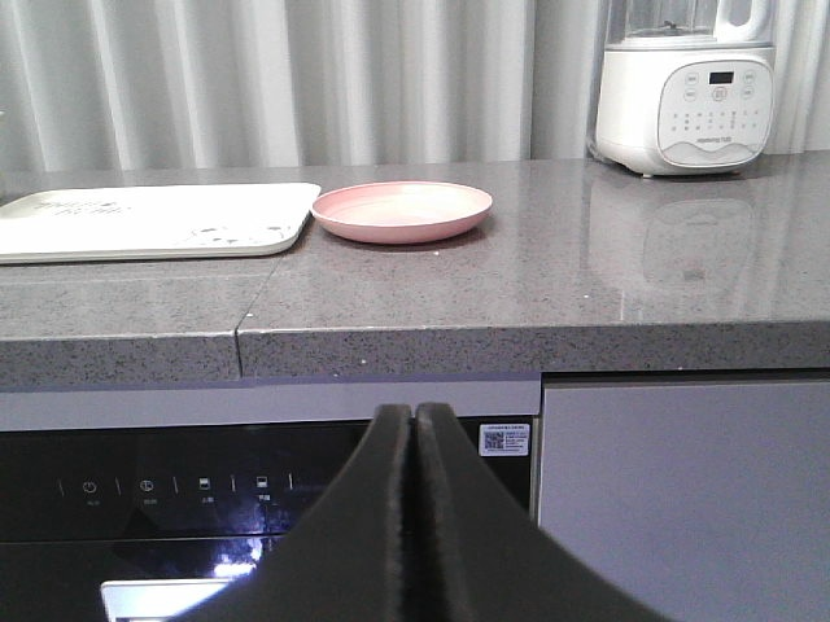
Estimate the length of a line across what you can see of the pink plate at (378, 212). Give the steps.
Actual span ≈ 18.6 cm
Opposite edges: (311, 212), (486, 212)
Apparent span = 486 - 311 = 175 px
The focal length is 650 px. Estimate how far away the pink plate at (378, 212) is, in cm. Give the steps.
Distance from the camera = focal length · actual span / apparent span = 650 · 18.6 / 175 = 69.1 cm
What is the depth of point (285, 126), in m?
1.039
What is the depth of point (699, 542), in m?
0.548
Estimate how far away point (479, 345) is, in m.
0.467
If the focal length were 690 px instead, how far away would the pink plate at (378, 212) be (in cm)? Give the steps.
Distance from the camera = focal length · actual span / apparent span = 690 · 18.6 / 175 = 73.3 cm
